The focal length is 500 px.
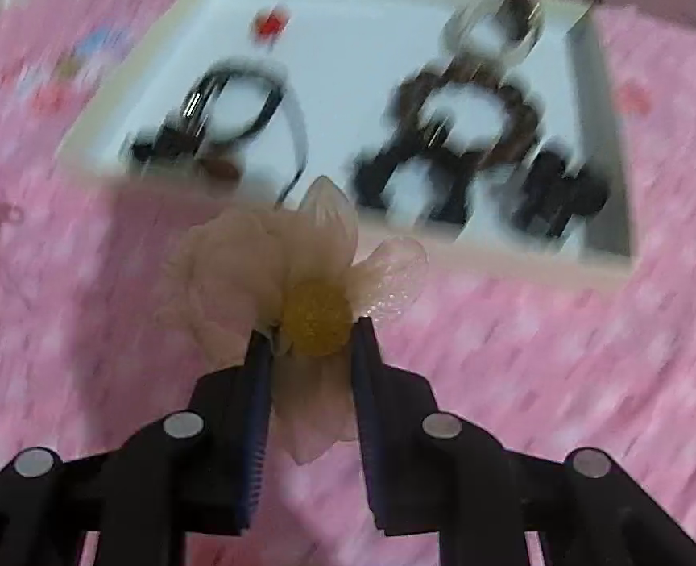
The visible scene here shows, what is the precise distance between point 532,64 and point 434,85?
0.298ft

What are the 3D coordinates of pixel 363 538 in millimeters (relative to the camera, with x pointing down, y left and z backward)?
(108, -8, -190)

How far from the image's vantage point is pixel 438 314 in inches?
9.40

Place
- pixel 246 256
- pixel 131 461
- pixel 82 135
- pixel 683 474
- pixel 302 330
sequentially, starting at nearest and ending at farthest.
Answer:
1. pixel 131 461
2. pixel 302 330
3. pixel 246 256
4. pixel 683 474
5. pixel 82 135

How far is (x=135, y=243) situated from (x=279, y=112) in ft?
0.413

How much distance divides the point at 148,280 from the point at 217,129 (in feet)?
0.369

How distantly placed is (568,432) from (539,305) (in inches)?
2.59

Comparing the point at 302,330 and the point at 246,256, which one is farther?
the point at 246,256

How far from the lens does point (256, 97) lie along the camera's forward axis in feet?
1.039

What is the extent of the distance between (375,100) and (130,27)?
23.3cm

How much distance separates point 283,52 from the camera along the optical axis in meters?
0.339

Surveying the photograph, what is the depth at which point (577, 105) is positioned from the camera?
300 mm

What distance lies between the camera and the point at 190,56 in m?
0.343

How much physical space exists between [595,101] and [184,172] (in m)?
0.269

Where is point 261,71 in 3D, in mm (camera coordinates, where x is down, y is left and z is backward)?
(-144, 59, -314)

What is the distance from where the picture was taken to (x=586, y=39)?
1.026 feet

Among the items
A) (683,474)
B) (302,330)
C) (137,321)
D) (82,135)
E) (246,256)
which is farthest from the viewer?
(82,135)

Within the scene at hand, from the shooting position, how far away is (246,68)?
314mm

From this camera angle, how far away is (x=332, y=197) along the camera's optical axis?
148 mm

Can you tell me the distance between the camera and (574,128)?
0.952 ft

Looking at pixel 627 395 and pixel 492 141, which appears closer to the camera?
pixel 627 395

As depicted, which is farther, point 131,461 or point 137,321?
point 137,321

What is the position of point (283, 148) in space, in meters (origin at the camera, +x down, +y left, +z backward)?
(-0.081, 0.039, -0.292)
